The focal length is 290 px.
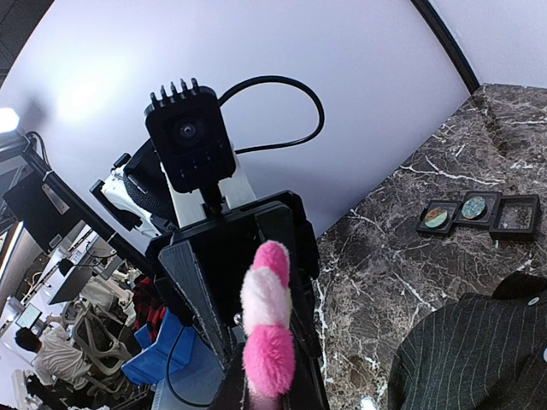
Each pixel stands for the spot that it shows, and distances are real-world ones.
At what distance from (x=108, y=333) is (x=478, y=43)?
3.14 m

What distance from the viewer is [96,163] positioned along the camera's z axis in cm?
64.7

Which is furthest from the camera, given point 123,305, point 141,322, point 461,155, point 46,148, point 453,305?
point 123,305

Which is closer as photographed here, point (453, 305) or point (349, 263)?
point (453, 305)

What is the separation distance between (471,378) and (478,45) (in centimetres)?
71.9

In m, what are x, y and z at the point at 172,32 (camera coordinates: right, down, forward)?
(-0.208, -0.382, 0.549)

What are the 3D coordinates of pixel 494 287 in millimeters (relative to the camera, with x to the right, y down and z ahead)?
(291, 105, 284)

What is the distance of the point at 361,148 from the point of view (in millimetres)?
662

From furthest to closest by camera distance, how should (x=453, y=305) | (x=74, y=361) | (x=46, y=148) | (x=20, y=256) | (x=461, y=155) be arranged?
(x=20, y=256) → (x=74, y=361) → (x=46, y=148) → (x=461, y=155) → (x=453, y=305)

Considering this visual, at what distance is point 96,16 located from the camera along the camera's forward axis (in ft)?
1.68

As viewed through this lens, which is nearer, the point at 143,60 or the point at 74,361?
the point at 143,60

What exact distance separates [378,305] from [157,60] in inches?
25.85

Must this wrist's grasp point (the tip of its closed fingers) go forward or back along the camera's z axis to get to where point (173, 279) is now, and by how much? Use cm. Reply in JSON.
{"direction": "forward", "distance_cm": 4.6}

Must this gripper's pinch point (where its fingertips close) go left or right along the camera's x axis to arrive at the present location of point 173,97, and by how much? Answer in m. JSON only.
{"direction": "left", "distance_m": 0.044}

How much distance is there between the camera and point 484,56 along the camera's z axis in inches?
20.17

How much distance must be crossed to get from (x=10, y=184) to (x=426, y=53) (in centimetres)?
119.6

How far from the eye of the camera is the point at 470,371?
156 millimetres

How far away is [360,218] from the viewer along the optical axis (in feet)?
2.07

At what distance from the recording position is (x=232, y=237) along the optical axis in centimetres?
16.5

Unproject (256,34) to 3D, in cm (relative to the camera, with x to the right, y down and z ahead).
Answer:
(-2.0, -37.1, 56.2)

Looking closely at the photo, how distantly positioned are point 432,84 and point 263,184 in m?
0.50

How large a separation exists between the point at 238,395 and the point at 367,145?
0.68 m

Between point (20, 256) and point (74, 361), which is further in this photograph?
point (20, 256)

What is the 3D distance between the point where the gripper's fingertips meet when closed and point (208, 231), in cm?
8.4

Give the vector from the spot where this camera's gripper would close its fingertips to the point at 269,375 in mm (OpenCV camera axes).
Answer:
(0, -13, -34)

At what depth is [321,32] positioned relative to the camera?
0.57m

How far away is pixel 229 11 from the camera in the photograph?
0.54m
